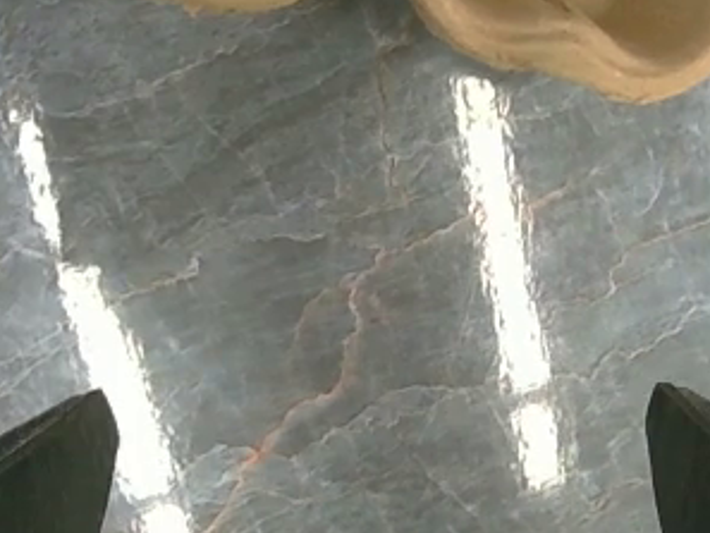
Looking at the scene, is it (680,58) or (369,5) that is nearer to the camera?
(680,58)

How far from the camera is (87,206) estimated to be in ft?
0.93

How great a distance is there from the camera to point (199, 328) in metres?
0.30

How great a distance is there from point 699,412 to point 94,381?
211mm

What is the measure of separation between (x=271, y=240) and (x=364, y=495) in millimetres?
96

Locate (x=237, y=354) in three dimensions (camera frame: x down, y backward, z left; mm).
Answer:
(29, -302, 37)

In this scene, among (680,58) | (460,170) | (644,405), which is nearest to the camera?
(680,58)

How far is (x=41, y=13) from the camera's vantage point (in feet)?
0.88

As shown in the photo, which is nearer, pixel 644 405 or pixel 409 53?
pixel 409 53

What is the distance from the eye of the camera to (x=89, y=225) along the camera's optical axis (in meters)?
0.28

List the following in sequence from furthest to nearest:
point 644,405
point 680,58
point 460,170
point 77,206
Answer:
point 644,405
point 460,170
point 77,206
point 680,58

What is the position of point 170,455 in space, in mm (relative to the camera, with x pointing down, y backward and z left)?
(61, -304, 59)

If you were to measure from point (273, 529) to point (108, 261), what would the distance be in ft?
0.35

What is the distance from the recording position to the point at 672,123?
316 millimetres

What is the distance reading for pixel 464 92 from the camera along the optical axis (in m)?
0.30

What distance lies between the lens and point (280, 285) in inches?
11.80

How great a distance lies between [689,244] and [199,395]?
0.18 meters

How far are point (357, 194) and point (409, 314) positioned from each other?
4.4cm

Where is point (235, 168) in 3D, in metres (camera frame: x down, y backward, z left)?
(-0.030, -0.289, 0.036)

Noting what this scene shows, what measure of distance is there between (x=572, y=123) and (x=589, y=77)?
0.05 metres

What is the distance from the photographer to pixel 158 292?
293 mm

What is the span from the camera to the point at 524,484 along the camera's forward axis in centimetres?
33.4

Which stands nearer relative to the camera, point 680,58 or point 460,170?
point 680,58
